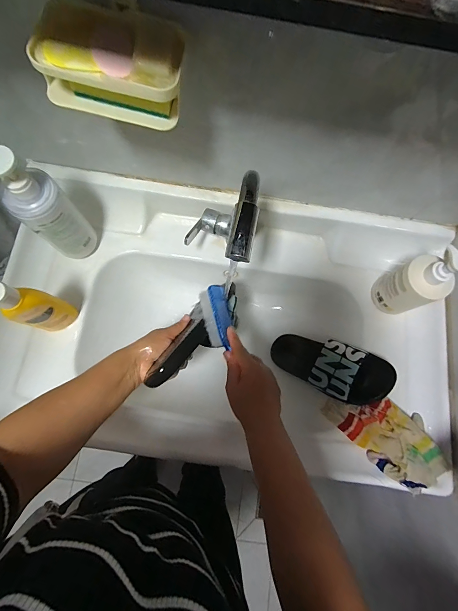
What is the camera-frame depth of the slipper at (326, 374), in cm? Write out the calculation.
Edge pixels: (272, 345), (391, 391)
Physical size parallel to the image plane: about 24.7 cm
Apparent size = sqrt((391 - 272)^2 + (391 - 345)^2) = 128 px
Focal length: about 300 px
Distance from the camera = focal length * physical size / apparent size = 300 * 24.7 / 128 = 57.9 cm
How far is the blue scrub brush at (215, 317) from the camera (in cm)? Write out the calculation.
Edge pixels: (214, 285), (226, 350)
Physical size parallel to the image plane: about 10.3 cm
Apparent size = sqrt((226 - 214)^2 + (350 - 285)^2) = 66 px
Distance from the camera = focal length * physical size / apparent size = 300 * 10.3 / 66 = 46.8 cm
